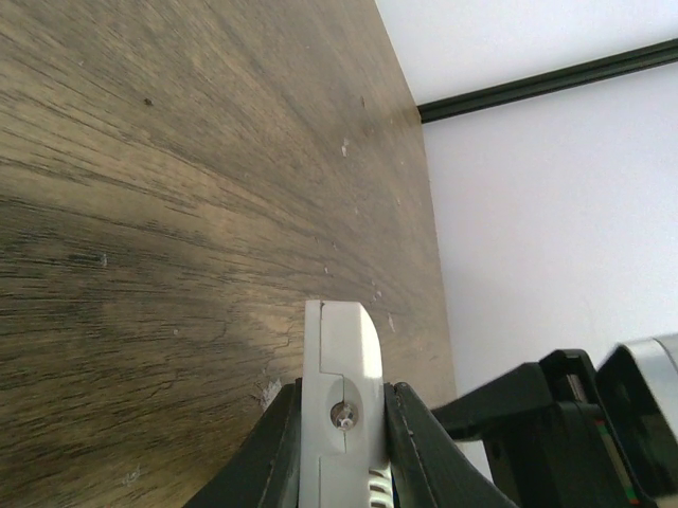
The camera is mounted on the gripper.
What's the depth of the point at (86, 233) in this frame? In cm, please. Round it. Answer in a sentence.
The point at (86, 233) lies at roughly 9 centimetres from the camera.
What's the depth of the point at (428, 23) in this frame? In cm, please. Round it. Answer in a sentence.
The point at (428, 23) lies at roughly 61 centimetres from the camera.
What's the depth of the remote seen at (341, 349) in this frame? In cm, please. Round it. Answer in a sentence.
The remote seen at (341, 349) lies at roughly 8 centimetres from the camera.
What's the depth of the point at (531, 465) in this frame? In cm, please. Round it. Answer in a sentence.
The point at (531, 465) lies at roughly 18 centimetres from the camera.
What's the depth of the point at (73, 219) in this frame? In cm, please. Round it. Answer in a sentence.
The point at (73, 219) lies at roughly 9 centimetres from the camera.
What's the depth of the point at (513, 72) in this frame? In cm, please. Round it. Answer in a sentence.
The point at (513, 72) lies at roughly 76 centimetres from the camera.
